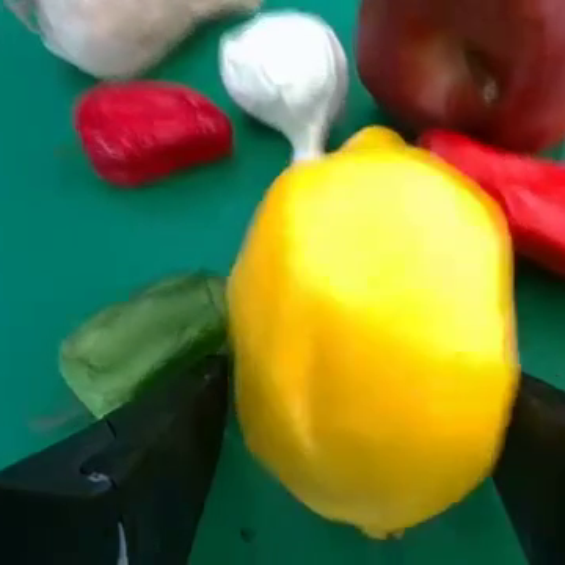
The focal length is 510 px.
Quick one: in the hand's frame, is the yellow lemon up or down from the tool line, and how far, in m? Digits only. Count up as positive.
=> +0.023
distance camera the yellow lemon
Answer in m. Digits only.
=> 0.080
